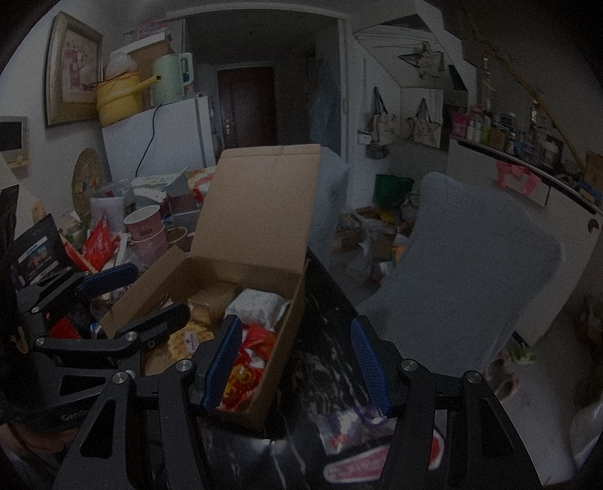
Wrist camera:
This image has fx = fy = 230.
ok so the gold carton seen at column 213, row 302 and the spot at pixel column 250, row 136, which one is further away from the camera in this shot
The spot at pixel column 250, row 136.
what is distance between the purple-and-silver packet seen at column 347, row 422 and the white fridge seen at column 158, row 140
1084 mm.
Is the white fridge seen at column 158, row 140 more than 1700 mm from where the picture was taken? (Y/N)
N.
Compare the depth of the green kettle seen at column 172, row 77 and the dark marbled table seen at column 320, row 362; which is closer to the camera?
The dark marbled table.
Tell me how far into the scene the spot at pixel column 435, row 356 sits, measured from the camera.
481 mm.
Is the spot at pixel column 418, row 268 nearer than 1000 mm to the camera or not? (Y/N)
Y.
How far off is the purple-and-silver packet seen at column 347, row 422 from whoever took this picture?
211 mm.
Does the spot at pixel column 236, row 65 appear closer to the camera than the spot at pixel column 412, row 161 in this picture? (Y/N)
N.
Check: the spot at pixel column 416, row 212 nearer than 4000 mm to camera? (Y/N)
Y.
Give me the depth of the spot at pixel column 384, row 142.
1729 mm.
